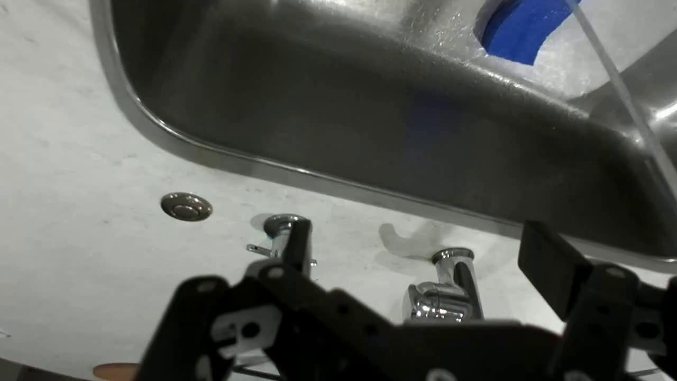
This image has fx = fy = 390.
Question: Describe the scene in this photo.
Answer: The camera looks down on a stainless steel sink set into a pale, faintly marbled countertop, with shiny chrome fixtures beside it. A bright blue object lies partly in view in the sink, near what looks like a thin stream of water. Dark gripper parts cover much of the bottom of the view.

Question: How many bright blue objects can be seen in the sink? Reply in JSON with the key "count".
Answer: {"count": 1}

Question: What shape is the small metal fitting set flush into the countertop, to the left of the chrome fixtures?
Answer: Round

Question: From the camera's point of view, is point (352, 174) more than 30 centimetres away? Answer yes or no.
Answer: yes

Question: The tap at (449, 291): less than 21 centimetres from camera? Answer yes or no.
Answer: no

